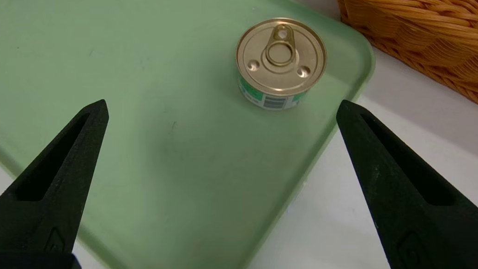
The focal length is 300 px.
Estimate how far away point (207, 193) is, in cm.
23.4
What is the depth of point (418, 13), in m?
0.169
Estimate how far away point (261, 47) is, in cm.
22.6
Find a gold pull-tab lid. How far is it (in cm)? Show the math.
Location: (280, 47)
Opposite edges: (266, 45), (294, 45)
Span in pixels = 294 - 266 = 28 px
Physical span ≈ 2.0 cm
Distance from the camera = focal length × physical span / span in pixels = 300 × 2.0 / 28 = 21.4 cm
